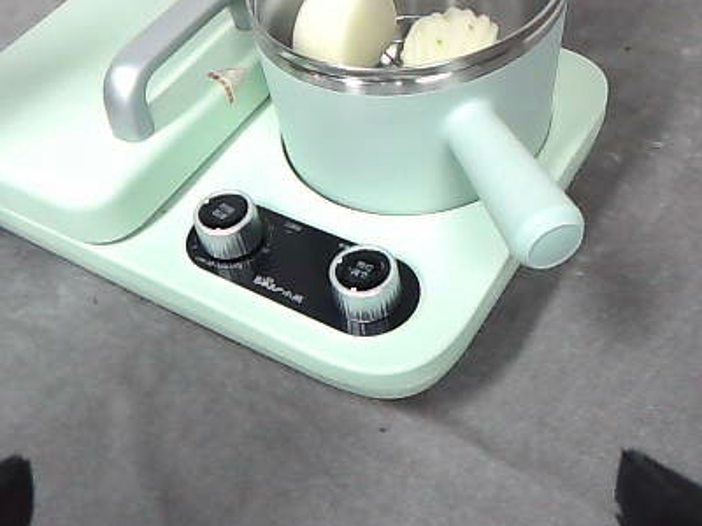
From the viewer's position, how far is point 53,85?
472mm

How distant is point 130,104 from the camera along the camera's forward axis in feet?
1.367

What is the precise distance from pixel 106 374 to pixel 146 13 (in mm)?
233

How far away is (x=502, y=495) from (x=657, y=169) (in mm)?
235

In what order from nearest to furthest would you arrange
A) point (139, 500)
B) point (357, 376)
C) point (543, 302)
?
point (357, 376) < point (139, 500) < point (543, 302)

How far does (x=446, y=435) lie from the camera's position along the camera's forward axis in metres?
0.392

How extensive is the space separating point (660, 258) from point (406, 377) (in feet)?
0.586

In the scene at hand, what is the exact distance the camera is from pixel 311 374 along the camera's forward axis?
388 millimetres

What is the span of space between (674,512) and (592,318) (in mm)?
336

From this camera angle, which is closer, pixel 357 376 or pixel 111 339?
pixel 357 376

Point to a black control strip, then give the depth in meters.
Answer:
[290,286], 0.394 meters

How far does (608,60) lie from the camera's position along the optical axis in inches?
22.07

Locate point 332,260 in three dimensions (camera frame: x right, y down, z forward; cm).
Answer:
(-0.9, -0.1, 40.1)

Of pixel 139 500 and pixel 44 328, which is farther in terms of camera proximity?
pixel 44 328

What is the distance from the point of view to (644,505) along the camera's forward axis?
111 mm

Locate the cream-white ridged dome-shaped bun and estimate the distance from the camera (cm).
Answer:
(451, 37), 40.2 cm

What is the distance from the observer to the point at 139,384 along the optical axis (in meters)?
0.433

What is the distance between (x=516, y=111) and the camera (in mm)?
385

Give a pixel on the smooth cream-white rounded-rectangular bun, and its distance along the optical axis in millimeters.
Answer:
(344, 23), 415 millimeters

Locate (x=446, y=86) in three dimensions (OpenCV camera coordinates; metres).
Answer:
(0.042, -0.078, 0.357)
